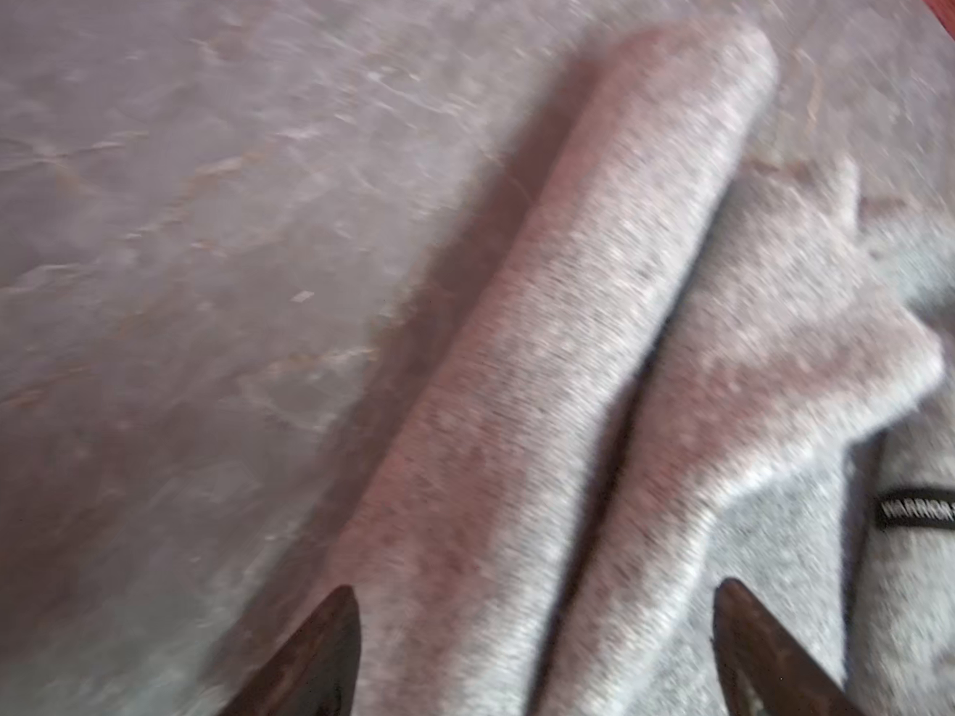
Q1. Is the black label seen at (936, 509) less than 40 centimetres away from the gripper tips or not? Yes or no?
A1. yes

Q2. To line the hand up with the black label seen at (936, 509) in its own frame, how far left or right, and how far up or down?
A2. 17.4 centimetres to the right / 7.4 centimetres down

